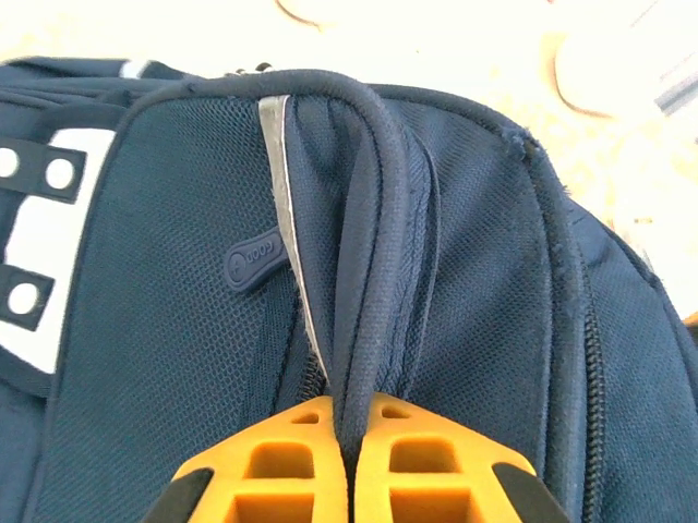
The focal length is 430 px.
Estimate how far from the lens pixel (x=664, y=183) is.
A. 47 centimetres
B. 27 centimetres

A

Guess how far pixel (x=442, y=83) is from the lens.
A. 62 centimetres
B. 43 centimetres

B

Give the depth of pixel (x=585, y=17) relative to the camera.
A. 54 centimetres
B. 32 centimetres
C. 19 centimetres
D. 11 centimetres

A

